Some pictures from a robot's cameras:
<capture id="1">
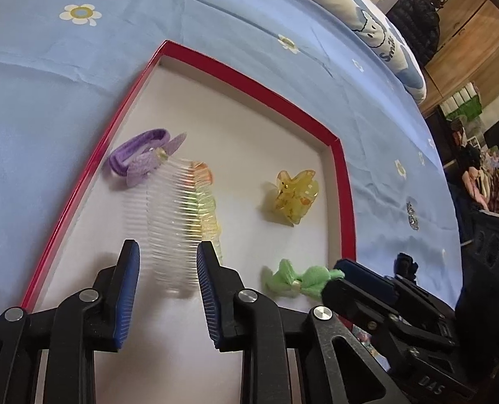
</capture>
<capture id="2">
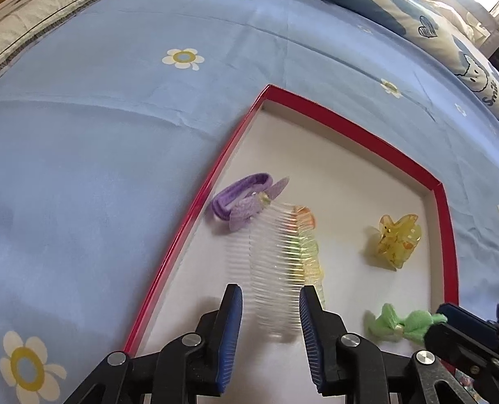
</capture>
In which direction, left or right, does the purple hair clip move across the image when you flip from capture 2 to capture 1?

Left.

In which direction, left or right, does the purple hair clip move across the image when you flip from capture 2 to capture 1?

Left.

